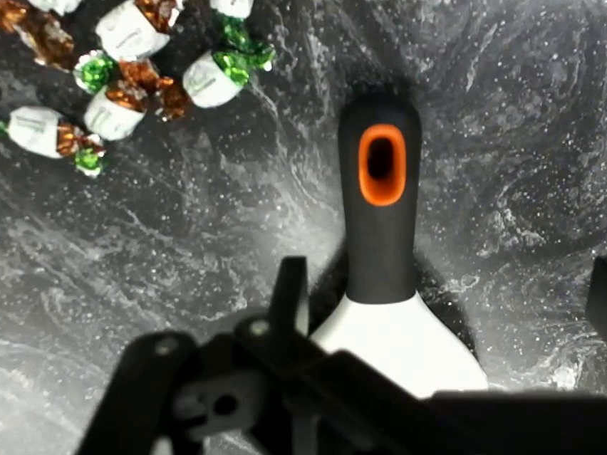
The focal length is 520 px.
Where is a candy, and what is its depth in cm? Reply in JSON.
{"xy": [38, 129], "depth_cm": 21.9}
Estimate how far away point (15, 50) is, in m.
0.216
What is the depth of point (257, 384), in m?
0.110
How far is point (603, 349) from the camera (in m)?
0.340
